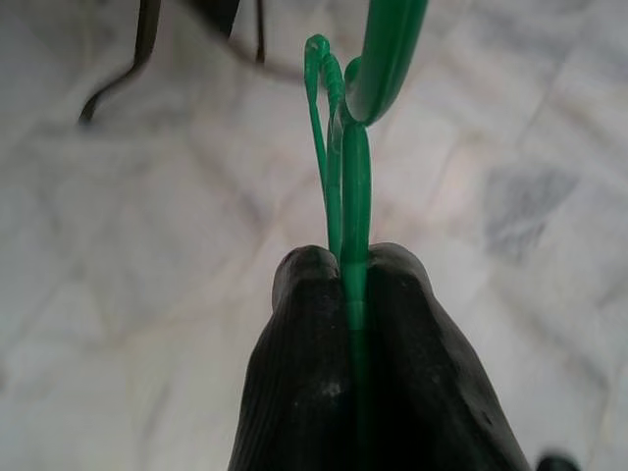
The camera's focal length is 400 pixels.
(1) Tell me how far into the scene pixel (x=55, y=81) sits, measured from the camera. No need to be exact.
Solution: 94 centimeters
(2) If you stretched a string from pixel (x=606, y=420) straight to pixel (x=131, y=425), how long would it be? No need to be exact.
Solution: 82 centimeters
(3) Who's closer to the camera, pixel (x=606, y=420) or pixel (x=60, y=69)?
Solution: pixel (x=606, y=420)
